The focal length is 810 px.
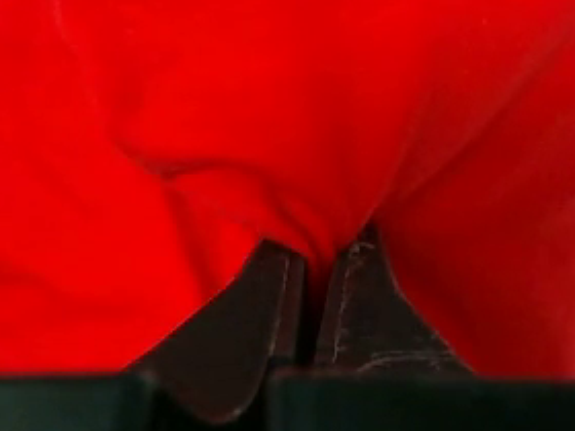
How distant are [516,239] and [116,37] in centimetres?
7.7

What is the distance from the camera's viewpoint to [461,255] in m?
0.14

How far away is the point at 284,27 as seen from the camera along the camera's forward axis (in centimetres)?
11.9

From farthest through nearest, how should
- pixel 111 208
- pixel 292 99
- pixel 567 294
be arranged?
pixel 111 208 > pixel 567 294 > pixel 292 99

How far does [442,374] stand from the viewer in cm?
8.0

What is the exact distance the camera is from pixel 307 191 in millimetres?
122

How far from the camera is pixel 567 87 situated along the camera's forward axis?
0.448 feet

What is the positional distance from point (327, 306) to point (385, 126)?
0.110 ft

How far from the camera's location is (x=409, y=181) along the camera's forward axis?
130 mm

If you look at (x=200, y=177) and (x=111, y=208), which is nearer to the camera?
(x=200, y=177)

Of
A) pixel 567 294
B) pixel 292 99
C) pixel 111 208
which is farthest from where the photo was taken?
pixel 111 208

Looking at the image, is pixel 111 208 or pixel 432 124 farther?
pixel 111 208

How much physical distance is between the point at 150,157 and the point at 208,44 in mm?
19

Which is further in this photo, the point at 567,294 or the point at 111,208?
the point at 111,208

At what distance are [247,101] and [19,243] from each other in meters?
0.26

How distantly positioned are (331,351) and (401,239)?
51 mm

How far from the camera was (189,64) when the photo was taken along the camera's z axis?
11.9 cm

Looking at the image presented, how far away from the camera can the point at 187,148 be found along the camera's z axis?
0.12 metres

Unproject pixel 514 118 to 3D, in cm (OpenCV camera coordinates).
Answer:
(3.9, -1.7, 13.5)

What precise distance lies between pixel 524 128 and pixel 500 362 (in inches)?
1.73

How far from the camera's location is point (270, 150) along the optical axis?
0.396 feet

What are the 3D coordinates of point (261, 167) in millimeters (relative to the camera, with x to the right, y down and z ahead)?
(-4, -7, 121)

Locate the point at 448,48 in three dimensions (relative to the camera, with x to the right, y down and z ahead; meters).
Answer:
(0.025, -0.026, 0.122)
